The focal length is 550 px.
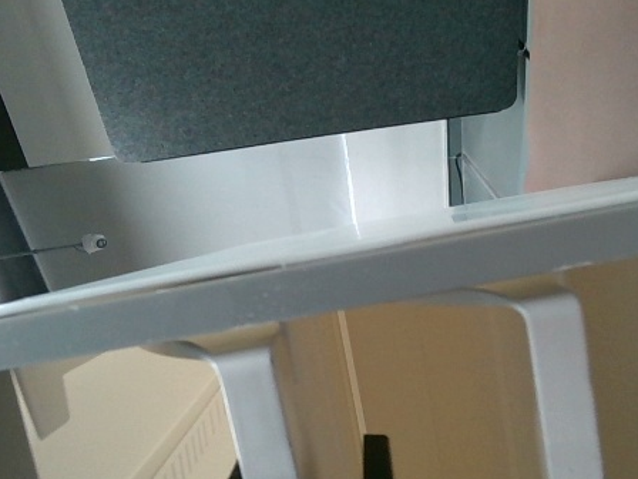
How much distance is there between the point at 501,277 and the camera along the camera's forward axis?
0.350 ft

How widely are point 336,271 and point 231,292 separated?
0.021 metres

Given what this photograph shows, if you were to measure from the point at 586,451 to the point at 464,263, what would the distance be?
0.053 meters

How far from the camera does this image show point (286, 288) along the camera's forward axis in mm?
108

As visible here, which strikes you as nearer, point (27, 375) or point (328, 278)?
point (328, 278)

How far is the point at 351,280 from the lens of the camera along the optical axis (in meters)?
0.107

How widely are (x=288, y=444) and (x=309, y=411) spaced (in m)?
0.019

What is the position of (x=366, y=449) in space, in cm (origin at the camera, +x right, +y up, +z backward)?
(1.3, -5.7, -14.7)

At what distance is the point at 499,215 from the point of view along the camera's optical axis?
0.112 m

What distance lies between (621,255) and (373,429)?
22.2 centimetres

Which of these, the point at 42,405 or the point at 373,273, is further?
the point at 42,405

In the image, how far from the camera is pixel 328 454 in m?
0.143

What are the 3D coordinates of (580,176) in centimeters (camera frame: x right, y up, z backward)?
(21.9, 5.3, -45.3)

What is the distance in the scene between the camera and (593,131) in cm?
42.3

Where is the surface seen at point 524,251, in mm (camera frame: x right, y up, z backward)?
(40, -2, -106)

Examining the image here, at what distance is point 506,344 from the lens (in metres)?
0.129

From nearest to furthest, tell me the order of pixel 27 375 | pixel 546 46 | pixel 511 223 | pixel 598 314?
pixel 511 223 → pixel 27 375 → pixel 598 314 → pixel 546 46

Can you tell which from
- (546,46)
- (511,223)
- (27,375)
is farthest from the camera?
(546,46)

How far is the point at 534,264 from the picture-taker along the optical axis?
106mm

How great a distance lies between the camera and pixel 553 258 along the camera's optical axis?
106 mm

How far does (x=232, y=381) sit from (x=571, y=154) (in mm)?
435

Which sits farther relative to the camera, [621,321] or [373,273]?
[621,321]

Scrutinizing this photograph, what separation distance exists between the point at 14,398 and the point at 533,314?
0.119 meters
